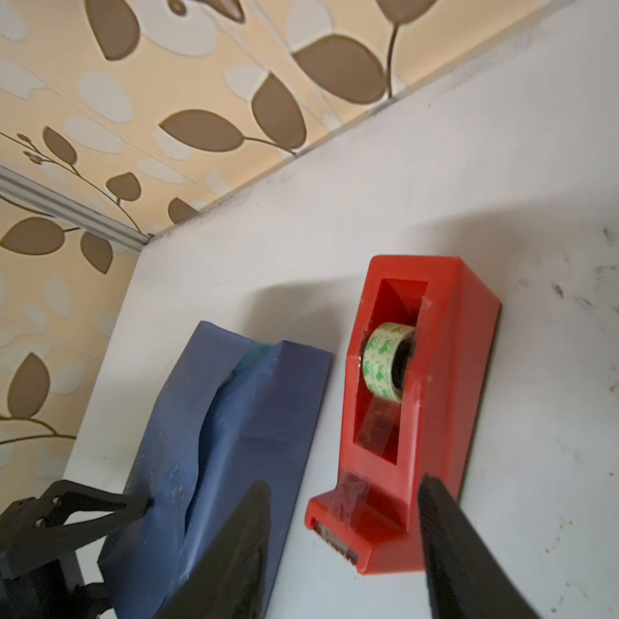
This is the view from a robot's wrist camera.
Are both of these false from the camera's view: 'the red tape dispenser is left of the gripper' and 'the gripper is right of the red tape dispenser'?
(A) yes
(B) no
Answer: A
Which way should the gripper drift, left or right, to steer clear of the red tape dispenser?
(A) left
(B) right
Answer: A
